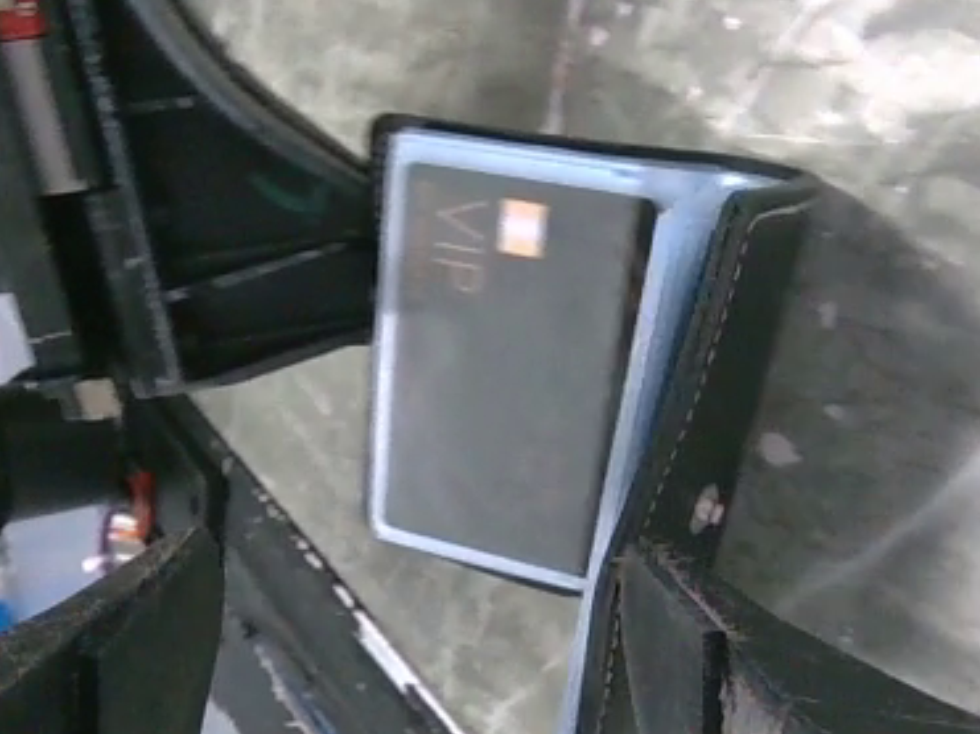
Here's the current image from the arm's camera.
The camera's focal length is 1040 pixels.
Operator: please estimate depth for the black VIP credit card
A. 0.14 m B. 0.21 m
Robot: B
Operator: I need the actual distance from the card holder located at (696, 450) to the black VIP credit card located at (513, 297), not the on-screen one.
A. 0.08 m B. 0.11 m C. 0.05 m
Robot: C
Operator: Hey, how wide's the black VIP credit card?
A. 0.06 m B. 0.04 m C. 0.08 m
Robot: A
